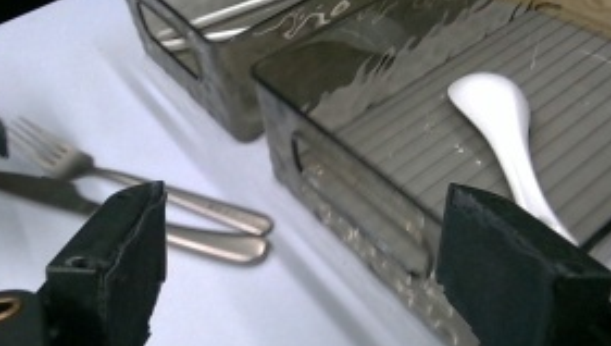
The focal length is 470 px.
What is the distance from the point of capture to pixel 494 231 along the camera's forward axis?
0.084m

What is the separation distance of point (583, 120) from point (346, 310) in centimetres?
18.0

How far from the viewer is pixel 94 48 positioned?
1.276 ft

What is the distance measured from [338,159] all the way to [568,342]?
0.424 ft

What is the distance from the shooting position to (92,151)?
30.8cm

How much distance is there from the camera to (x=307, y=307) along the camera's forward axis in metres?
0.225

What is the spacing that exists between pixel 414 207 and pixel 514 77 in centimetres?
19.3

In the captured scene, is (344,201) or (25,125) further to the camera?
(25,125)

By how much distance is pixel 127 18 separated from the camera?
415 millimetres

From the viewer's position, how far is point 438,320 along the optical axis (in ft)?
0.660

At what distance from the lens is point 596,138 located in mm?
278

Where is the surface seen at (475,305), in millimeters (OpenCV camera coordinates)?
(31, 24, 90)

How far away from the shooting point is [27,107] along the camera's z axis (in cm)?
34.4

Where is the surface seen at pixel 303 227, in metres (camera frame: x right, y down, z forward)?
(-0.002, 0.029, 0.255)

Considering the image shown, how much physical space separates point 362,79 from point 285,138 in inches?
3.21

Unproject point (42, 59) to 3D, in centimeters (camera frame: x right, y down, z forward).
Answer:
(-22.6, -9.7, 38.5)

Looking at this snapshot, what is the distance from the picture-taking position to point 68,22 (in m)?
0.422

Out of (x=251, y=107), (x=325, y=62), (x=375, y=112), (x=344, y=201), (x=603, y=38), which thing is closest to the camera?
(x=344, y=201)

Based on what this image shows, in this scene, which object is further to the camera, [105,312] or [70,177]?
[70,177]

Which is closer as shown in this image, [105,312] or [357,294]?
[105,312]

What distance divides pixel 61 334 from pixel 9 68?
40.2 cm

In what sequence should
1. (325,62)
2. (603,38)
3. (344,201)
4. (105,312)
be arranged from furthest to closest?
(603,38) > (325,62) > (344,201) > (105,312)

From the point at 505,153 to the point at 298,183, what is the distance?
11.2cm
